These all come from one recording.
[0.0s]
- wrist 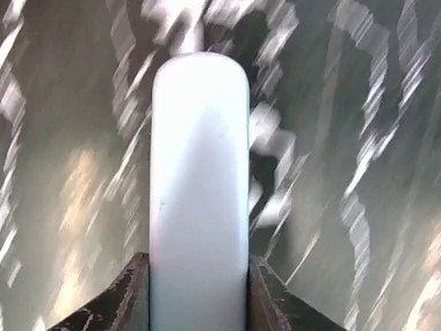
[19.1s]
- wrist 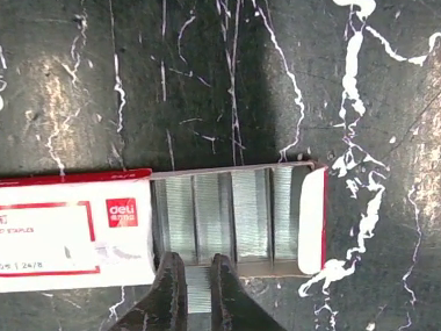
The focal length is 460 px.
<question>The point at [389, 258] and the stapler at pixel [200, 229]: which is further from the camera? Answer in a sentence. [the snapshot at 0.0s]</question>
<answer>The point at [389, 258] is further away.</answer>
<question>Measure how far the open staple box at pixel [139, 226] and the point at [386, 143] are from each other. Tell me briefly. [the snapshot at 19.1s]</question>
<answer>About 3.5 inches, straight-line.</answer>
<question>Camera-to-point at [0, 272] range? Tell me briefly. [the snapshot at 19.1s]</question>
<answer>About 6.1 inches.</answer>
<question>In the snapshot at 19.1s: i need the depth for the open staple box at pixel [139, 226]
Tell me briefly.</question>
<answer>Roughly 6.0 inches from the viewpoint.</answer>
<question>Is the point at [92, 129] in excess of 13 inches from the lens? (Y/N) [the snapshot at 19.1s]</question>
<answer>N.</answer>
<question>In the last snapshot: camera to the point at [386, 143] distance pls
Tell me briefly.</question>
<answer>Around 6.2 inches.</answer>
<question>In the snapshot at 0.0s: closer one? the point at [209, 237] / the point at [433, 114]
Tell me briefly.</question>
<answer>The point at [209, 237], I think.</answer>
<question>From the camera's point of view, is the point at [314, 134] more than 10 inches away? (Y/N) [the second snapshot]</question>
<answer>N.</answer>
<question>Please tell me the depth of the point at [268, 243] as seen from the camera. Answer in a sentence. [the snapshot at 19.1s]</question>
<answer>The depth is 6.2 inches.</answer>
